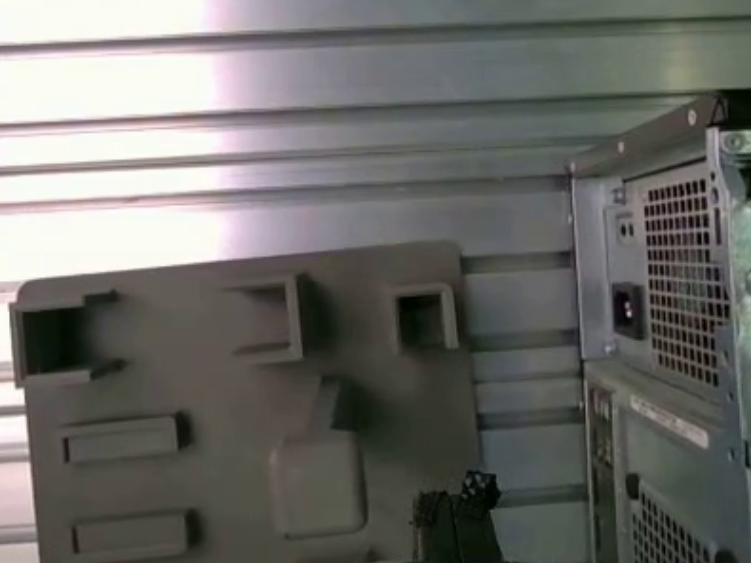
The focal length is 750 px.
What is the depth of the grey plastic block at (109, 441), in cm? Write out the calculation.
Real size ≈ 5.4 cm
Edge pixels: (64, 446), (177, 434)
Size in pixels = √((177 − 64)² + (446 − 434)²) = 114 px
Distance = focal length × real size ÷ size in pixels = 750 × 5.4 ÷ 114 = 35.5 cm
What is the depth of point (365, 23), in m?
0.384
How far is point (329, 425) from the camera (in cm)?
25.9
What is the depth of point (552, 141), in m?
0.387
